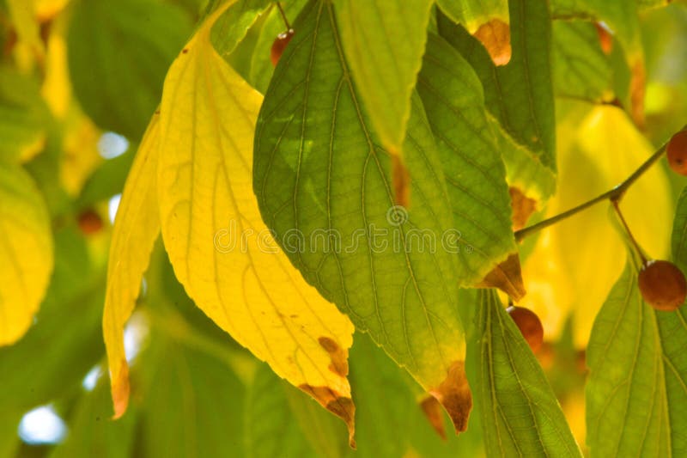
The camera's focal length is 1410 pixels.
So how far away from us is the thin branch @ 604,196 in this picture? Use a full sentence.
The camera sees the thin branch @ 604,196 at a depth of 270 millimeters.
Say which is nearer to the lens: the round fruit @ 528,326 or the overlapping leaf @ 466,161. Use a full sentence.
The round fruit @ 528,326 and the overlapping leaf @ 466,161 differ in depth, and the closer of them is the overlapping leaf.
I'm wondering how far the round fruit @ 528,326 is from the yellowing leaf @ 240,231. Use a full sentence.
The yellowing leaf @ 240,231 and the round fruit @ 528,326 sit about 72 millimeters from each other.
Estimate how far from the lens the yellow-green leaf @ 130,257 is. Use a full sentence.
From the viewpoint of this photo, the yellow-green leaf @ 130,257 is 257 millimeters away.
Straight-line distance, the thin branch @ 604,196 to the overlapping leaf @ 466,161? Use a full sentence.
A straight line from the thin branch @ 604,196 to the overlapping leaf @ 466,161 would be 36 millimeters long.
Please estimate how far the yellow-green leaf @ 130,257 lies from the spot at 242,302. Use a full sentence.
Taking depth into account, the yellow-green leaf @ 130,257 and the spot at 242,302 are 28 millimeters apart.
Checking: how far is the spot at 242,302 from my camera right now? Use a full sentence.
Along the camera's viewing axis, the spot at 242,302 is 241 millimeters out.
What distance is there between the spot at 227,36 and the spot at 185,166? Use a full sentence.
The distance of the spot at 227,36 from the spot at 185,166 is about 30 millimeters.
